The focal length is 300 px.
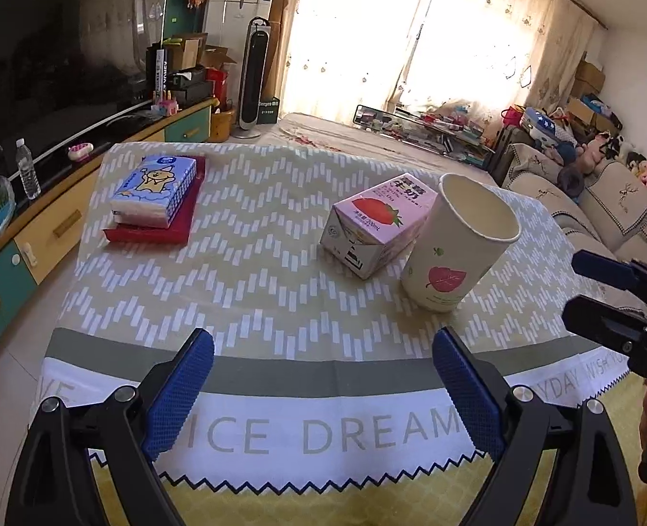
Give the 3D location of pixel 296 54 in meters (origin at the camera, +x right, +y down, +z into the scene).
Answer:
(-0.236, -1.882, 2.184)

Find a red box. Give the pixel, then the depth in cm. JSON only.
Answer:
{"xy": [185, 216], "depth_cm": 21.3}

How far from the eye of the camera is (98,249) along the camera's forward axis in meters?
0.178

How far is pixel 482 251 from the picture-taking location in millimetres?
154

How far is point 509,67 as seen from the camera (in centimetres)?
186.7

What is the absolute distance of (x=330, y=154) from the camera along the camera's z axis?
0.990ft

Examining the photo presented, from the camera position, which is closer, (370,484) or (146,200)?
(370,484)

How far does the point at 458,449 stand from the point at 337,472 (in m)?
0.073

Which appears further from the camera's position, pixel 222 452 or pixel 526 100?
pixel 526 100

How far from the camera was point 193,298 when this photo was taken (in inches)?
6.77

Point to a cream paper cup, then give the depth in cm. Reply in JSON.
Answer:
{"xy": [458, 250], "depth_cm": 16.3}

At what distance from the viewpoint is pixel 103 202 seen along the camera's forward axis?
0.205m

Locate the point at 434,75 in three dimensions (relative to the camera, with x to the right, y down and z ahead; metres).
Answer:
(1.004, -1.669, 2.118)

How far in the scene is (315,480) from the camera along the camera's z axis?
0.113 metres

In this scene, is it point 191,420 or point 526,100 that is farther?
point 526,100

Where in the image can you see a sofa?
(624, 222)

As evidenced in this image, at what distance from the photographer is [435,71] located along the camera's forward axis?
209.7 cm

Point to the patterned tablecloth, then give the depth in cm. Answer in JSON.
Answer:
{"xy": [250, 284], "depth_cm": 19.1}

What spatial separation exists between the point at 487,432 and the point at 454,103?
2909 mm

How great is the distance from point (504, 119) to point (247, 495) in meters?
3.008

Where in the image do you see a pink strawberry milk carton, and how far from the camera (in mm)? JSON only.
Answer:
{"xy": [378, 224], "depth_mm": 202}

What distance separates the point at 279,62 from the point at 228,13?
702 mm
